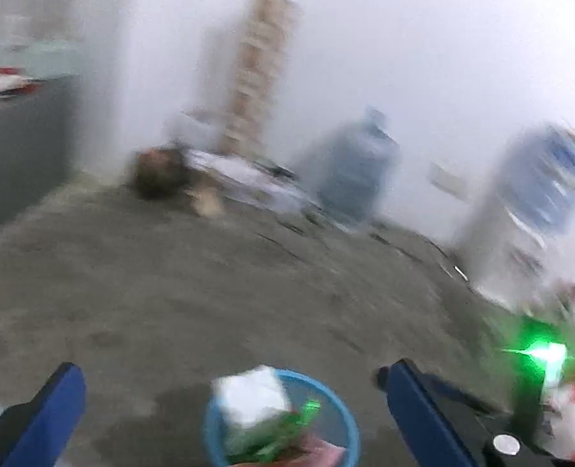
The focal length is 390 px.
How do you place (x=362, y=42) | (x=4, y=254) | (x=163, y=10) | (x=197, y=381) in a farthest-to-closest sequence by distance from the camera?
(x=362, y=42), (x=163, y=10), (x=4, y=254), (x=197, y=381)

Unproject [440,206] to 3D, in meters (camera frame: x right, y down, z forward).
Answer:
(0.695, -0.129, 1.677)

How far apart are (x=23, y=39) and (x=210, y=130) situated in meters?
0.860

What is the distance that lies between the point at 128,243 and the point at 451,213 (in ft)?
4.445

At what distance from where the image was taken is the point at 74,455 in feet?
1.885

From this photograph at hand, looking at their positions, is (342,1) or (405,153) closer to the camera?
(342,1)

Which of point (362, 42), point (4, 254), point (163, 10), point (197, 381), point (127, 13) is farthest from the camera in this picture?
point (362, 42)

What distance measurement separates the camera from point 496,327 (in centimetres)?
136.0

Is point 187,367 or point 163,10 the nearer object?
point 187,367

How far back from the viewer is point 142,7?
112.7 cm

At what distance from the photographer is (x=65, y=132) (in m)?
1.191

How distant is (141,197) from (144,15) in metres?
0.679

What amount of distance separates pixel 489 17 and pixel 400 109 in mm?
572

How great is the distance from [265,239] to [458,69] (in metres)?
1.037

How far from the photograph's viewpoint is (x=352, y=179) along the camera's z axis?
1528mm

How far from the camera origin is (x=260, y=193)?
151.0 cm

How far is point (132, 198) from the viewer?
135.2 cm

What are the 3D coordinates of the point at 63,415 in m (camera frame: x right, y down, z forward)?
(-0.060, 0.049, 0.085)

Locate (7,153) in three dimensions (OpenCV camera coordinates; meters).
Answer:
(-0.836, -0.265, 0.950)

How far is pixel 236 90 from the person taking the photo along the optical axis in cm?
151.7

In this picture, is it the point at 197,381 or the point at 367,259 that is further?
the point at 367,259

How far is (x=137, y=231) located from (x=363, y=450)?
93.2cm

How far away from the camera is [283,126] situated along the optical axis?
1.694 m
